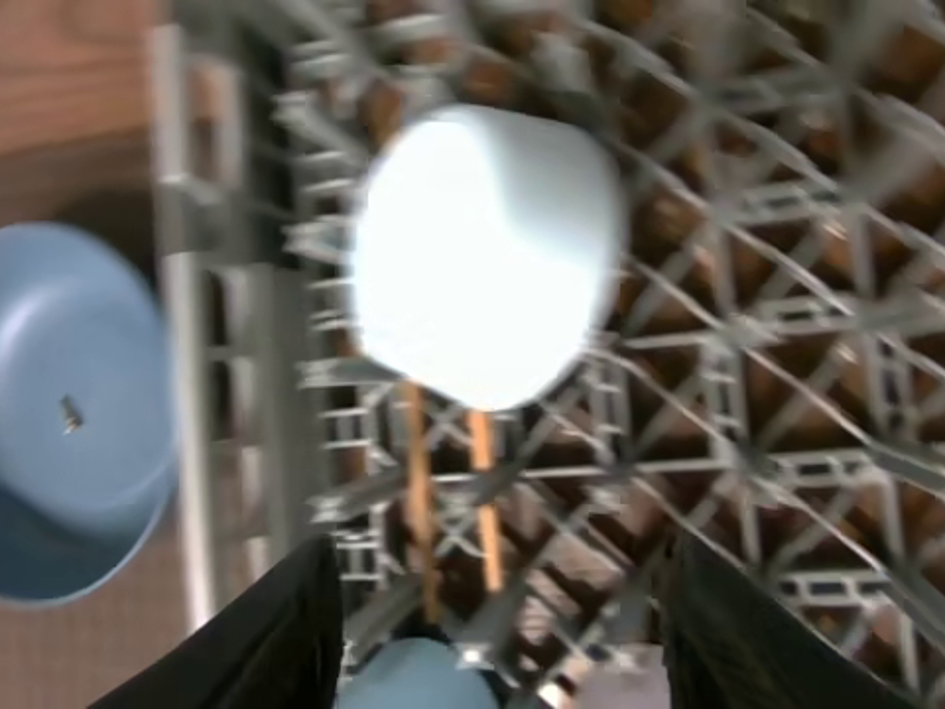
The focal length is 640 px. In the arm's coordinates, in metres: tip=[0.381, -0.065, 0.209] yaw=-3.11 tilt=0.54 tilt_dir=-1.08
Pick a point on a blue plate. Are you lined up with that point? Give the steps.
Blue plate: pixel (28, 430)
Spot straight below the gripper: (604, 452)
Error right in the picture ≈ -0.353 m
Error up in the picture ≈ -0.001 m
Picture right, in the arm's axes = (cos(yaw), sin(yaw)) = (cos(-3.11), sin(-3.11)) = (-1.000, -0.032)
Picture up, in the arm's axes = (-sin(yaw), cos(yaw)) = (0.032, -1.000)
Move = error right · picture right + error up · picture up = -0.353 · (-1.000, -0.032) + (-0.001) · (0.032, -1.000) = (0.353, 0.012) m
Target = tip + move = (0.381, -0.065) + (0.353, 0.012) = (0.734, -0.053) m
Length of the move = √(0.353² + 0.012²) = 0.353 m
Lined up (within 0.02 m)? 0.353 ≥ 0.02, so no
